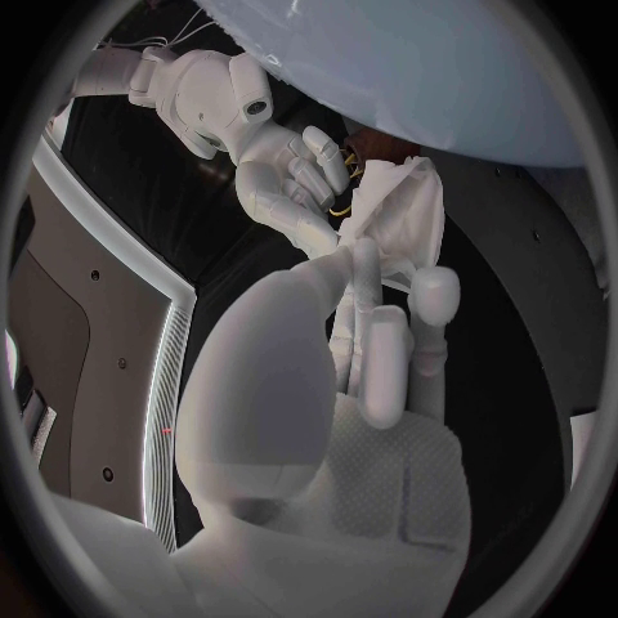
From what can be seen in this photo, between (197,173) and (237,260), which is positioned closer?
(197,173)

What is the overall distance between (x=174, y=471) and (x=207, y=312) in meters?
0.977

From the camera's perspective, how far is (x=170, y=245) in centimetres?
105.1

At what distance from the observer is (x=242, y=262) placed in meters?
1.070

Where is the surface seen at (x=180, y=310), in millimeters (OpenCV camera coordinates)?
(-1082, -15, 1227)

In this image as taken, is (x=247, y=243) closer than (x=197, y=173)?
No

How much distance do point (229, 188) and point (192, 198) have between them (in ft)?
0.832

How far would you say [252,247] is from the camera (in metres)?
1.049

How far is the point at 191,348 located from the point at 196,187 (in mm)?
926

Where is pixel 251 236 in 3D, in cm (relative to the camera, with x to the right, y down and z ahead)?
(-39.8, -42.0, 110.8)

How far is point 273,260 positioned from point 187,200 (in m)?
0.688

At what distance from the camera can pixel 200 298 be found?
1334 mm

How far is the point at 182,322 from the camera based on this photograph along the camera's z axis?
4.010 feet

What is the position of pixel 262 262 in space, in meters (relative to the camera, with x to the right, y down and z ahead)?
(-0.272, -0.232, 0.949)

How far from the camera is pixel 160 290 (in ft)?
3.465

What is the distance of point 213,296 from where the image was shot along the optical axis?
1181 millimetres

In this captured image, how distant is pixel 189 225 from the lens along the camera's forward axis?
1.002 metres

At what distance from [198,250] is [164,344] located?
0.646 metres

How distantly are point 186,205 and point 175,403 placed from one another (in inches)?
43.58

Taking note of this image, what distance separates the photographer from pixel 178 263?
1202 mm
